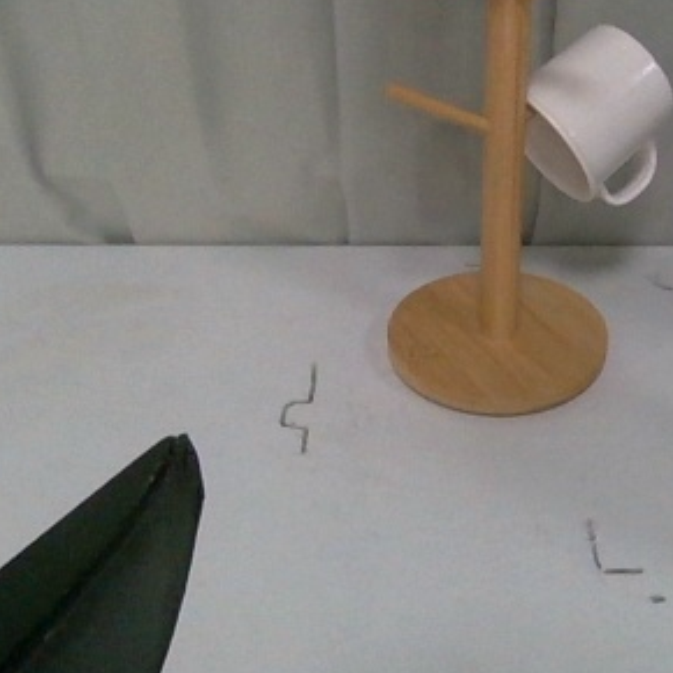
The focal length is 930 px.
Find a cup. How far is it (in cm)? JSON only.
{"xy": [602, 98], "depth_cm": 46.4}
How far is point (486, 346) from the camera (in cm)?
51.8
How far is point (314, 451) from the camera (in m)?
0.465
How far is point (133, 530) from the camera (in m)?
0.083
